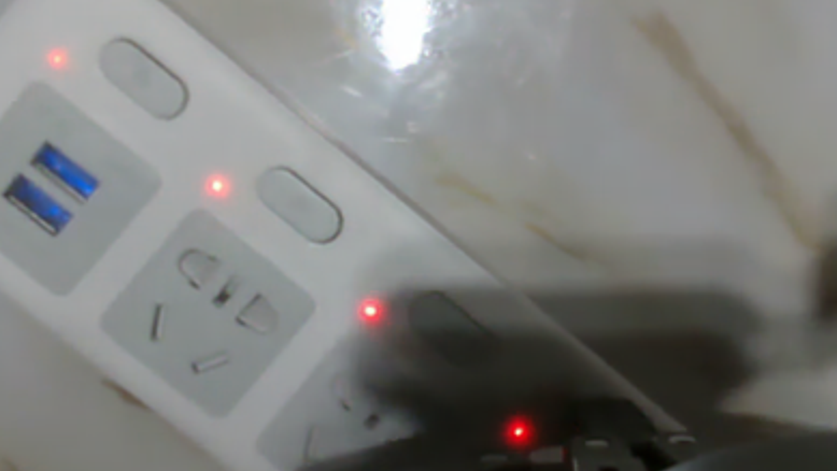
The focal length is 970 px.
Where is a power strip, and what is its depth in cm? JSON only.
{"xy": [125, 181], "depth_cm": 20.7}
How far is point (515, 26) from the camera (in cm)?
23.8
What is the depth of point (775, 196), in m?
0.24
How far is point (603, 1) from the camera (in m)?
0.24
